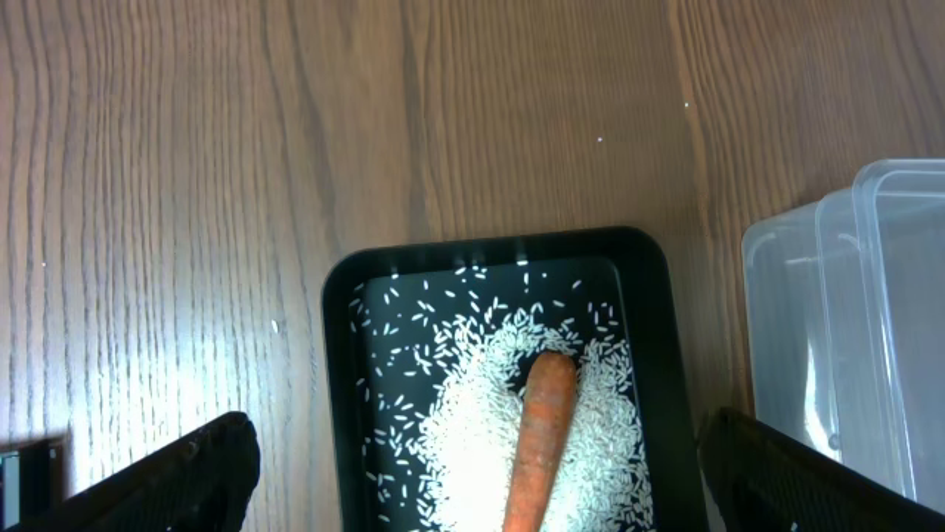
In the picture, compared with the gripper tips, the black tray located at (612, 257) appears higher.
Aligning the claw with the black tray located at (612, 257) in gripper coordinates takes 85 mm right and 55 mm down.
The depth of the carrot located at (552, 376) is 265 mm.
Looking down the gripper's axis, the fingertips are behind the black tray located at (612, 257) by 201 mm.
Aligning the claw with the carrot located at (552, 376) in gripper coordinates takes 43 mm right and 98 mm down.
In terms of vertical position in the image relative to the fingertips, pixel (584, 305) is further up.
